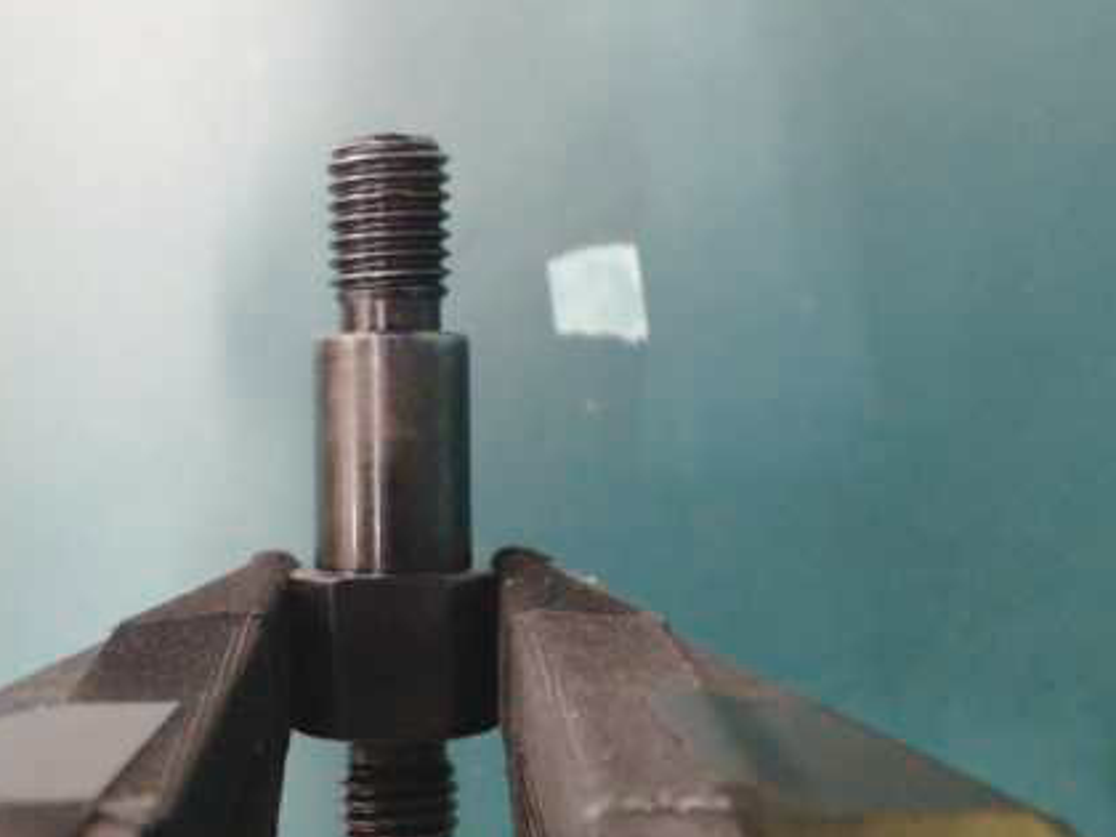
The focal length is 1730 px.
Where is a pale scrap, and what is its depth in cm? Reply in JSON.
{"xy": [599, 290], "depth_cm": 19.7}
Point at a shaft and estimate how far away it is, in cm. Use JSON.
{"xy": [389, 458], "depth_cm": 14.6}
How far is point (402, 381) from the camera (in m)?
0.14
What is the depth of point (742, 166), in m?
0.20
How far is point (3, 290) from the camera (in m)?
0.20
